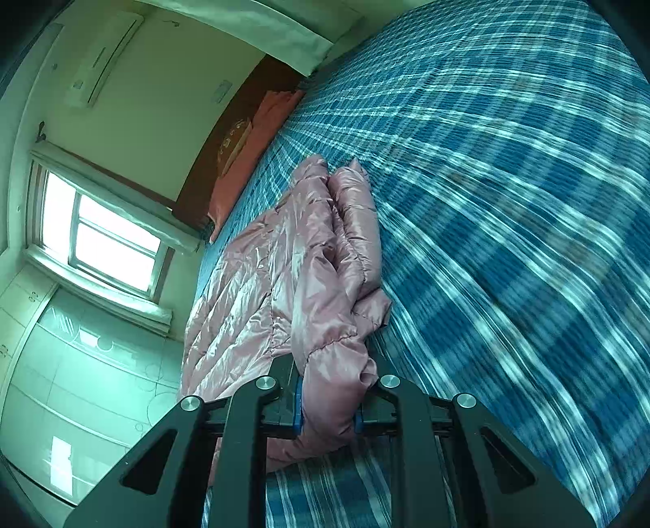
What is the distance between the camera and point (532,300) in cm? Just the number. 7.5
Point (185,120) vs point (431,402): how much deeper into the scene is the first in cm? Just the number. 121.4
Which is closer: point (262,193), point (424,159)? point (424,159)
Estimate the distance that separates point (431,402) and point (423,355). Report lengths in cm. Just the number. 4.0
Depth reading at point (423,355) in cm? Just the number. 10.9
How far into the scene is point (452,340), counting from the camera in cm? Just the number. 10.0
